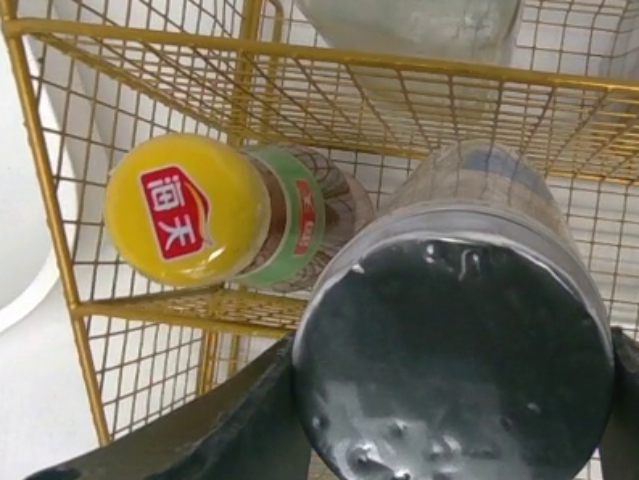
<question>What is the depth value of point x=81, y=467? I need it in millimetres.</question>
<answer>Approximately 84 millimetres</answer>
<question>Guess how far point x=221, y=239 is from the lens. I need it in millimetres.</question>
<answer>Approximately 155 millimetres</answer>
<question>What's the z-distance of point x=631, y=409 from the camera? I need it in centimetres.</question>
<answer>Approximately 10.7 centimetres</answer>
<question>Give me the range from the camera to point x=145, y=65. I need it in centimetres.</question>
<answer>Approximately 23.3 centimetres</answer>
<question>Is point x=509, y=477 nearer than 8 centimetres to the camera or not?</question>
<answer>No</answer>
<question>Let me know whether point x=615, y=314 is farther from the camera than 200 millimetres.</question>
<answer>Yes</answer>
